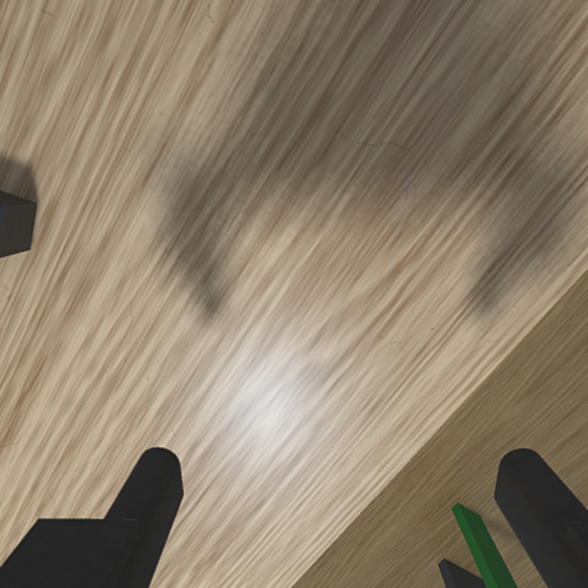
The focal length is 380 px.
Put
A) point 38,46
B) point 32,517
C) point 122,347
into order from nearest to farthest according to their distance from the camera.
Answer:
point 38,46 → point 122,347 → point 32,517

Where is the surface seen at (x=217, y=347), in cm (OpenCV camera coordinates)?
(-3.2, 2.2, 15.7)

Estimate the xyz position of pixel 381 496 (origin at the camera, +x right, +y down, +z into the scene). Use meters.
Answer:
(0.291, 0.671, 1.246)

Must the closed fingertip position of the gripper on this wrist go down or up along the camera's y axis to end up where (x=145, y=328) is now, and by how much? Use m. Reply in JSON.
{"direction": "up", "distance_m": 0.040}

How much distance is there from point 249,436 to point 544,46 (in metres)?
0.18

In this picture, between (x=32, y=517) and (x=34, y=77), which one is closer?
(x=34, y=77)

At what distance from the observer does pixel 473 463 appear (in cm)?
120.0

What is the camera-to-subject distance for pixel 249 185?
5.42 inches

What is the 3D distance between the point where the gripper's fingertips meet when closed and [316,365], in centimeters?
5.4

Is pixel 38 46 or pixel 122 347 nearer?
pixel 38 46

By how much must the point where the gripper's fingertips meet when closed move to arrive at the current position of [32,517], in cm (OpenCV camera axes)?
(-14.4, 5.8, 7.7)

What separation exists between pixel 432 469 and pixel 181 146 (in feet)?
4.37

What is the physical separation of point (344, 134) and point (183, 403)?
0.13m

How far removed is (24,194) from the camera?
140 mm

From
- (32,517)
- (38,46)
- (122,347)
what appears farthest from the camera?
(32,517)

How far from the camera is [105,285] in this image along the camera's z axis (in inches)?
5.92

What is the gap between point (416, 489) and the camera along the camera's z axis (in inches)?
48.63

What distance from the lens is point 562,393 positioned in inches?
44.01

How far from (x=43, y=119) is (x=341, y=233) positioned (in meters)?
0.11

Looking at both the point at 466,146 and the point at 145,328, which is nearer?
the point at 466,146

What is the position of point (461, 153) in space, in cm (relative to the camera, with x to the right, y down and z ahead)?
(5.9, -5.0, 13.3)

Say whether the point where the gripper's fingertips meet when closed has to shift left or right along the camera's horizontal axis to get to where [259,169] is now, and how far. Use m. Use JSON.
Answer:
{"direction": "left", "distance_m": 0.025}

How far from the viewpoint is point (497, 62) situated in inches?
4.90

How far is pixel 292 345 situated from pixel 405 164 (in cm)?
8.2

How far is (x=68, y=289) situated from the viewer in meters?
0.15

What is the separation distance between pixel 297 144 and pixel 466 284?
0.275 feet

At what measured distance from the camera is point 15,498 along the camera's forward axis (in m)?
0.18
